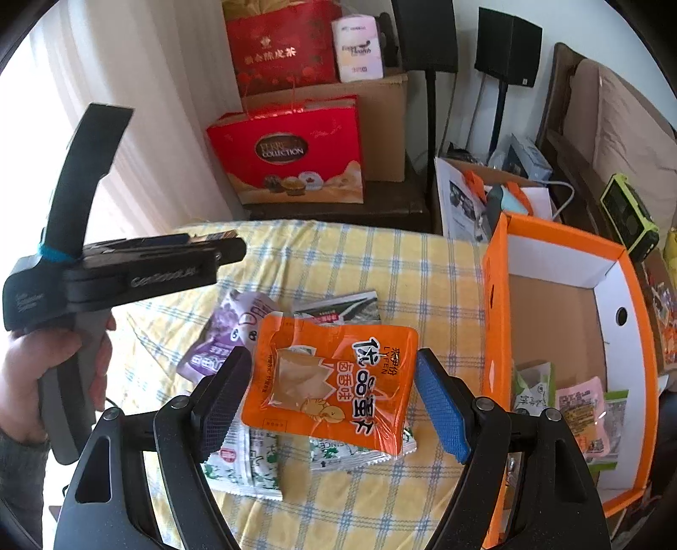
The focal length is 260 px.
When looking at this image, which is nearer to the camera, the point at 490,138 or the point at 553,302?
the point at 553,302

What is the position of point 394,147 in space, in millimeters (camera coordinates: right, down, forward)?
(142, -303, 522)

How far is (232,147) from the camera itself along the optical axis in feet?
1.588

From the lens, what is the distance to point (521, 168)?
1.995ft

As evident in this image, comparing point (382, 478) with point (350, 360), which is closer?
point (350, 360)

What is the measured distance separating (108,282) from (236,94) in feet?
1.892

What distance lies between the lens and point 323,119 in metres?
0.412

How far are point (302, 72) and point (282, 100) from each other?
0.258 ft

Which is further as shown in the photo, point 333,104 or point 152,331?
point 333,104

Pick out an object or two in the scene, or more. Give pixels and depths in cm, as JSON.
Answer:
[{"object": "orange box", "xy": [495, 321], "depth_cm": 15.9}, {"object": "orange packet", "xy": [330, 378], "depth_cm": 10.6}]

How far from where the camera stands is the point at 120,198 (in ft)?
0.852

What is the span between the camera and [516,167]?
2.125 ft

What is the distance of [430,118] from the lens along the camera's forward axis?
23.16 inches

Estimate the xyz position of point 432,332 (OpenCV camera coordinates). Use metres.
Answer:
(0.086, 0.044, 0.209)

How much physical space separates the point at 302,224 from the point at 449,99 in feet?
2.491

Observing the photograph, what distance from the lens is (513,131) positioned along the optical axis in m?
0.649

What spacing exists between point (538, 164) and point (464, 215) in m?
0.371

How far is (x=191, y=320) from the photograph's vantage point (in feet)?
0.816
